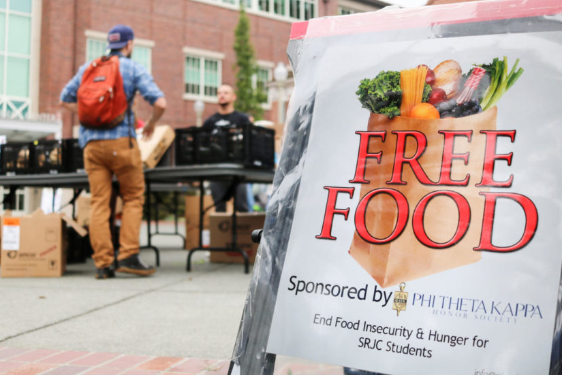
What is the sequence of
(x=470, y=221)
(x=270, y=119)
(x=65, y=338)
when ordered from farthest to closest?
(x=270, y=119) → (x=65, y=338) → (x=470, y=221)

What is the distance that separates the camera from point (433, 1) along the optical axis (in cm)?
801

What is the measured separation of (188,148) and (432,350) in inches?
197

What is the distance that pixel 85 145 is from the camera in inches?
206

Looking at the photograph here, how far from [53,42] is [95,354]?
2085 cm

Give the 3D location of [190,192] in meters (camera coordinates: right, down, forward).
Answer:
(-3.54, 0.19, 24.00)

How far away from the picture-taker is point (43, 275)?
5.76 metres

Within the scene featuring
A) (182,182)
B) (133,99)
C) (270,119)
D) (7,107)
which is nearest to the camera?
(133,99)

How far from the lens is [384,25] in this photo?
5.95 ft

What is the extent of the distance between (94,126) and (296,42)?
3.54 metres

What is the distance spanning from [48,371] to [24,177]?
4800 mm

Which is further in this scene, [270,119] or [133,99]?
[270,119]

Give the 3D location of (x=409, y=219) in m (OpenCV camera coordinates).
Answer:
(0.34, 0.09, 1.66)

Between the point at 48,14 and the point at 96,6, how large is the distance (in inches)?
75.3

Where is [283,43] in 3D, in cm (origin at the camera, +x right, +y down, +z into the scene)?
(13, -673, 2881)

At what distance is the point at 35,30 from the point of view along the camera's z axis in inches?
871

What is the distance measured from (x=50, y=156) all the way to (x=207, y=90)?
1947cm

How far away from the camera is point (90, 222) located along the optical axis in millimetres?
5231

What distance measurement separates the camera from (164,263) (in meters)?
7.11

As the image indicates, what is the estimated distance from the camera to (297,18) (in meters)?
29.2

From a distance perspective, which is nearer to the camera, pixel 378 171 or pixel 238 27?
pixel 378 171

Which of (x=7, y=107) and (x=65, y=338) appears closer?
(x=65, y=338)

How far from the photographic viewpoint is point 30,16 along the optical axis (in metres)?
22.0
